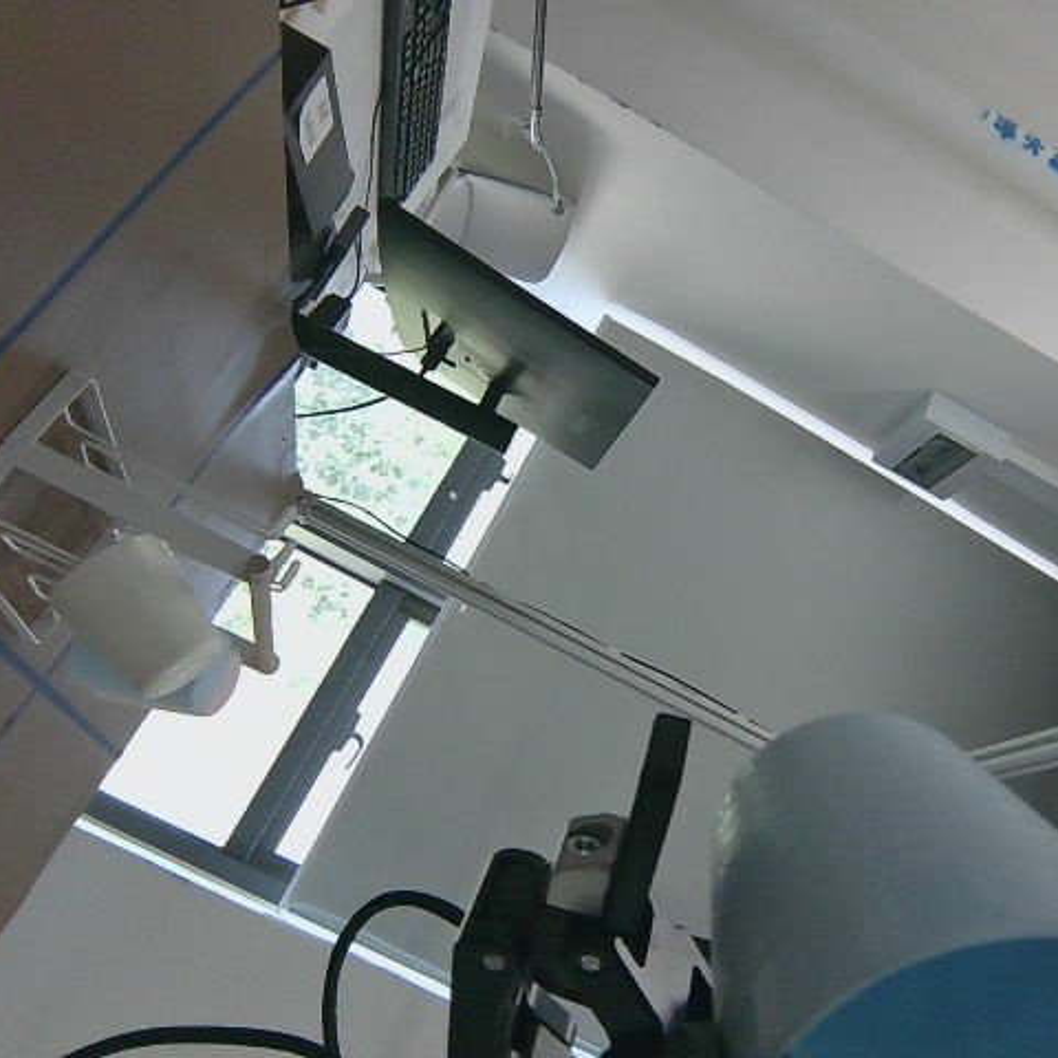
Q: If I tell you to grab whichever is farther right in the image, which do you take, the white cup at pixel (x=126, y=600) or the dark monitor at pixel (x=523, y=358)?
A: The dark monitor.
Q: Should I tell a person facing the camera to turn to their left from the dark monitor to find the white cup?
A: No.
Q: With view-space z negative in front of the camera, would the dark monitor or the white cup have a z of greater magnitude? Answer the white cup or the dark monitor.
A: The dark monitor.
